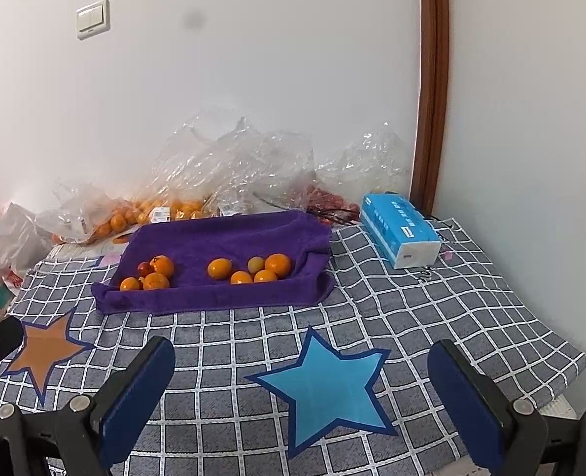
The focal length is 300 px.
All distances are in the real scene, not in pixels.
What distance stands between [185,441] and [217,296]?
0.21 meters

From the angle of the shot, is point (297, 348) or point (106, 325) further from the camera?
point (106, 325)

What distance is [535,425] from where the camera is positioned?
4.9 centimetres

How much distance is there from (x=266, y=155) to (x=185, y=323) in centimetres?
33.5

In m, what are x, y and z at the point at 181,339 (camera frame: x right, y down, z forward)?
(-0.154, 0.137, 0.378)

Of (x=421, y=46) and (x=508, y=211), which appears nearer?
(x=508, y=211)

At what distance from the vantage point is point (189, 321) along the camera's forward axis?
1.344ft

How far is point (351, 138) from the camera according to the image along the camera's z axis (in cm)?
71.4

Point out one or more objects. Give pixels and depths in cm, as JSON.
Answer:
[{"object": "blue star", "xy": [330, 391], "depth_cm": 30.6}]

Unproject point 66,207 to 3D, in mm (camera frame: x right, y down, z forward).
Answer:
(-466, -69, 495)

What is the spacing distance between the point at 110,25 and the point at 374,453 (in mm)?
901

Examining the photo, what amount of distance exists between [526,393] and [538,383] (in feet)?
0.11

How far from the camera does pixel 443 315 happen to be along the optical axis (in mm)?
389

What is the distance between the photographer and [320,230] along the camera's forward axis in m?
0.53

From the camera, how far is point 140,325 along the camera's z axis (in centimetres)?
39.9

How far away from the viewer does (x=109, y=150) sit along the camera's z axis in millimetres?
626

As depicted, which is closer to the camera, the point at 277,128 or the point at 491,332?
the point at 491,332

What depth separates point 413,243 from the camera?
456 millimetres
